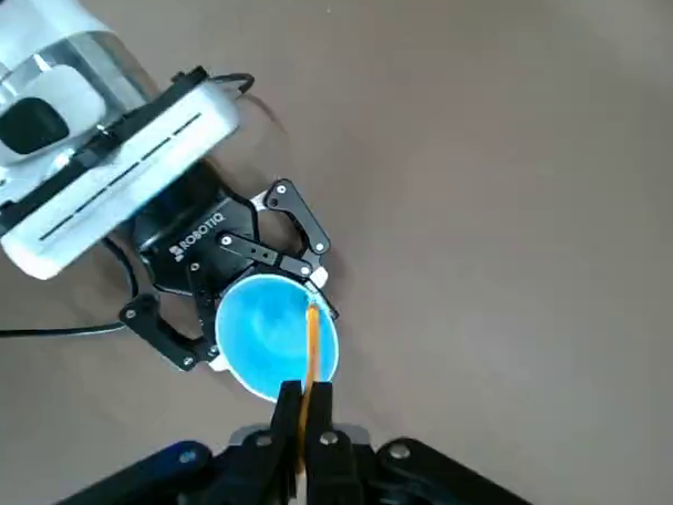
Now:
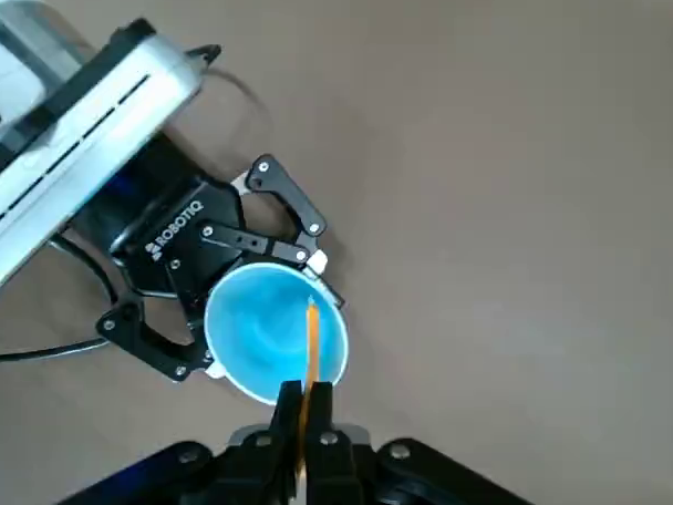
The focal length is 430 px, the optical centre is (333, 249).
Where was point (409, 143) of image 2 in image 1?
[412, 176]
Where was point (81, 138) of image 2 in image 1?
[140, 160]
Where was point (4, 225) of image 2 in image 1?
[71, 224]
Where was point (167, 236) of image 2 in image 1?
[190, 241]
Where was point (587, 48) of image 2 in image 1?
[580, 107]
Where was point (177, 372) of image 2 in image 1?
[185, 362]
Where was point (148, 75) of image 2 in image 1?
[200, 114]
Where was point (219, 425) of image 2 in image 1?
[214, 414]
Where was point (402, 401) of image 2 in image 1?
[382, 409]
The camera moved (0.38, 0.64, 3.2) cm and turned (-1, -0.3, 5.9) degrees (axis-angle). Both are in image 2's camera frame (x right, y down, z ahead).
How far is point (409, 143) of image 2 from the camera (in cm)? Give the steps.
Same point in image 1: (412, 176)
Lens distortion: small
Without the rotation = (412, 176) rotated by (1, 0.3, -5.9) degrees = (406, 160)
Shift in y = 160 - 143 = 17 px
Pixels from centre = 160 - 249 = -89 px
Depth = (focal length · move down - pixels from centre · move ahead) / shift = (430 · 0.64 - (-89) · 3.2) / 17 = (275.2 - (-284.8)) / 17 = 560 / 17 = 32.9 cm
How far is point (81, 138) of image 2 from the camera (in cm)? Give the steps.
Same point in image 1: (140, 160)
Lens distortion: small
Without the rotation = (140, 160) rotated by (1, 0.3, -5.9) degrees = (134, 173)
Shift in x = 134 - 81 = 53 px
Pixels from centre = 134 - 333 = -199 px
Depth = (focal length · move right - pixels from centre · move ahead) / shift = (430 · 0.38 - (-199) · 3.2) / 53 = (163.4 - (-636.8)) / 53 = 800.2 / 53 = 15.1 cm
